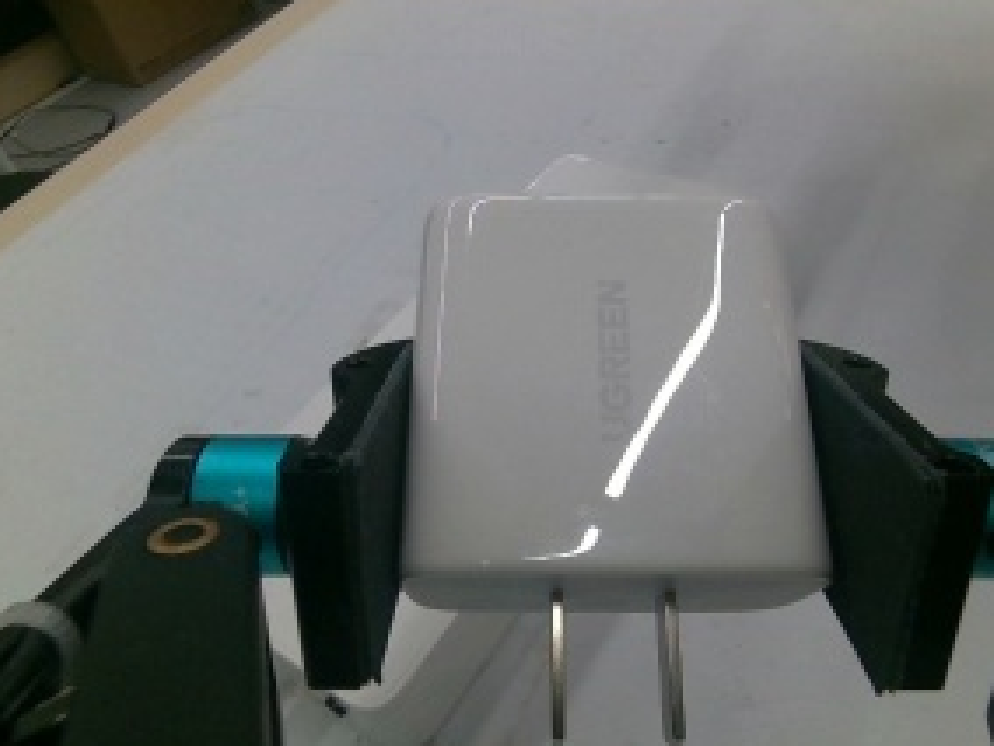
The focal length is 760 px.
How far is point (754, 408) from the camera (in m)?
0.092
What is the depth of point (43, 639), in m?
0.067
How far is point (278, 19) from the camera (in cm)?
56.3
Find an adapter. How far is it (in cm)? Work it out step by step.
Pixel: (617, 488)
Endpoints: (411, 469), (813, 469)
Size in pixels = 813 - 411 = 402 px
Real size: about 4.8 cm
Depth = focal length * real size / size in pixels = 760 * 4.8 / 402 = 9.1 cm
